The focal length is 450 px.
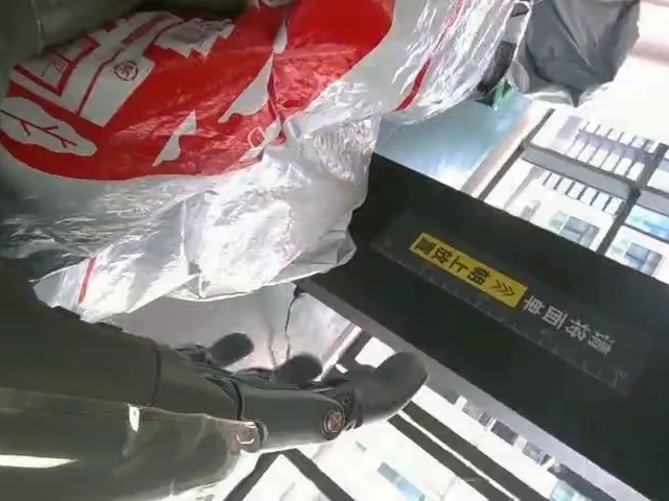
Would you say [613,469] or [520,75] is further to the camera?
[520,75]

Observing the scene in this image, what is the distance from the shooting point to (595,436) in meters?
0.29

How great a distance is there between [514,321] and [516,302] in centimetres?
1.6

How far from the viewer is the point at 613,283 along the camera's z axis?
1.115 feet

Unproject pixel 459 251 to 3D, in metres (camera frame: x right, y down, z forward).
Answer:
(0.100, 0.001, 0.371)

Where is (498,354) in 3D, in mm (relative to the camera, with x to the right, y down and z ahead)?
(114, 73, 323)

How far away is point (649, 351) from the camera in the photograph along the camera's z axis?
31.1 cm

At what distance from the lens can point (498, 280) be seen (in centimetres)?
35.3

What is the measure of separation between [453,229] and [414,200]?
4.4 cm

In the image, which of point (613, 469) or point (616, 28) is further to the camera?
point (616, 28)

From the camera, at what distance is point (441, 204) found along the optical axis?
1.308 ft

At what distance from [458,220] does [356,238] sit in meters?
0.09

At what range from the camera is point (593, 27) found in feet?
1.29

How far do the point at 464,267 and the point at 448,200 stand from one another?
6.8 cm

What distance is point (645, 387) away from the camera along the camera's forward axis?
299 mm

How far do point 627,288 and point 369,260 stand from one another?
18.7 centimetres

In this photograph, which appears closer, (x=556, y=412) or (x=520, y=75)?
(x=556, y=412)

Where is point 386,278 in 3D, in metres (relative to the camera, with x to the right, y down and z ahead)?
(0.041, 0.022, 0.367)

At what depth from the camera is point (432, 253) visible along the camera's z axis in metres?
0.37

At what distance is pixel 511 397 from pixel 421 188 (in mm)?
190

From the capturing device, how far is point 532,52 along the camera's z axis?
412 mm
